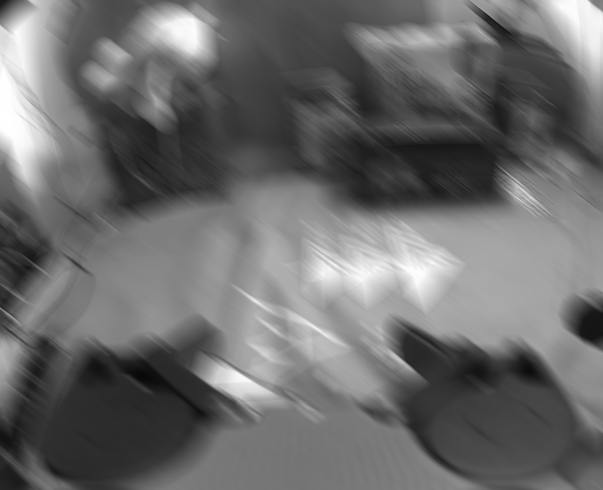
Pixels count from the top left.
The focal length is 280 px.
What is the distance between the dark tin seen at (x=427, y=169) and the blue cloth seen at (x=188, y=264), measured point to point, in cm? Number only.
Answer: 28.6
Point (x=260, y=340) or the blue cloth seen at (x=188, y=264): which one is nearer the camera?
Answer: point (x=260, y=340)
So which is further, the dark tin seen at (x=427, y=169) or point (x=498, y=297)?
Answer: dark tin seen at (x=427, y=169)
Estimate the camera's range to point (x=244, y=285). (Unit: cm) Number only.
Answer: 23.5
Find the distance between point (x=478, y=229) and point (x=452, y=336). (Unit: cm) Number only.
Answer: 13.9
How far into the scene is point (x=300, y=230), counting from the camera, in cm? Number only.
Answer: 29.5
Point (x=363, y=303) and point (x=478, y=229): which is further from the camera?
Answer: point (x=478, y=229)
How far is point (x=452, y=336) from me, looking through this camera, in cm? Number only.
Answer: 17.5
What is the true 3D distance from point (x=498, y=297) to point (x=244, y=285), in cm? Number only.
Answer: 21.4
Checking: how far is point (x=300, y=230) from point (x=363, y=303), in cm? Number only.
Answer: 11.7
